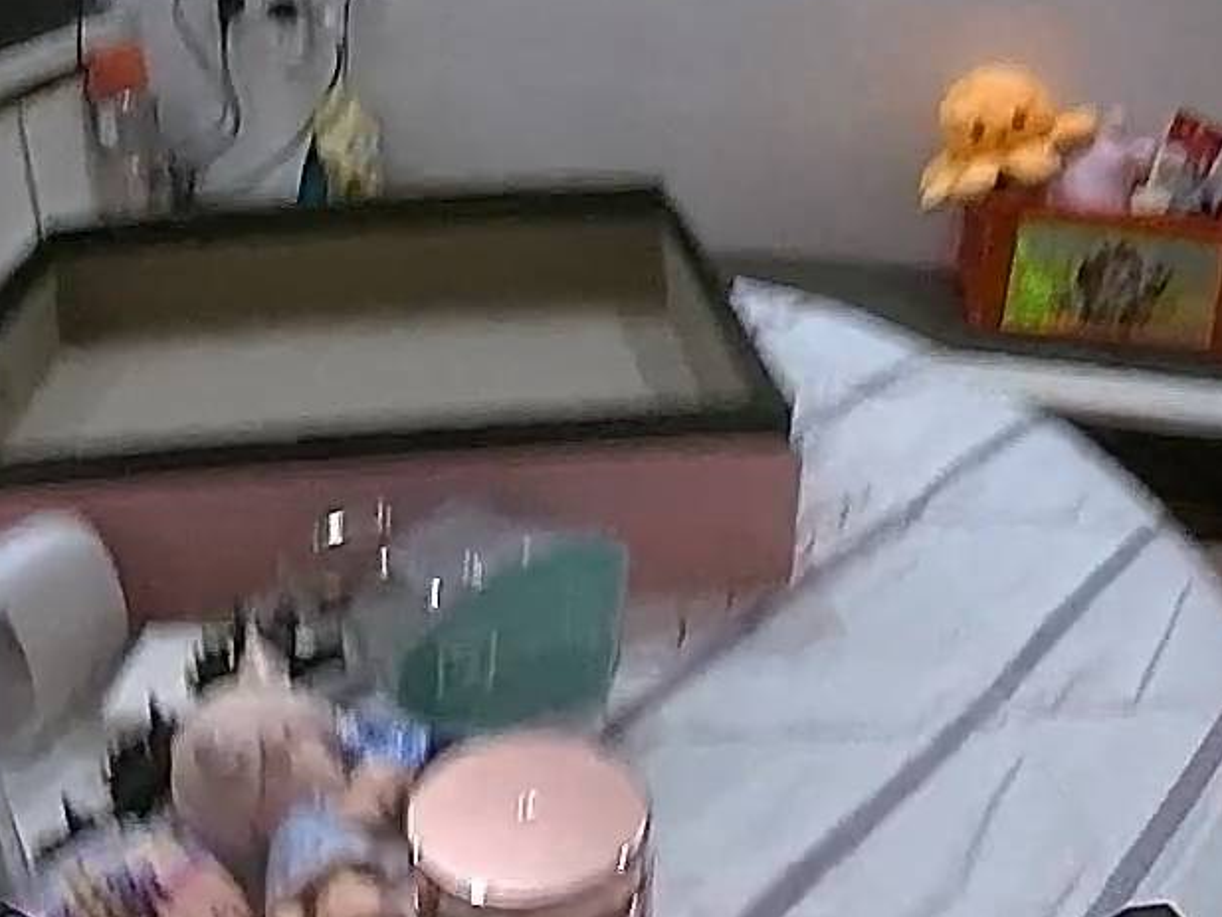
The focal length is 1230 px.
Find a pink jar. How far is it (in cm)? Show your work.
Position in the image: (521, 826)
Edge pixels: (428, 891), (646, 891)
Span in pixels = 646 - 428 = 218 px
Physical span ~ 3.8 cm
Depth = focal length * physical span / span in pixels = 1230 * 3.8 / 218 = 21.4 cm
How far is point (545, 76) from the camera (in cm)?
144.2
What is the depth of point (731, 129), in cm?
143.8
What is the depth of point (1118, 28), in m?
1.271
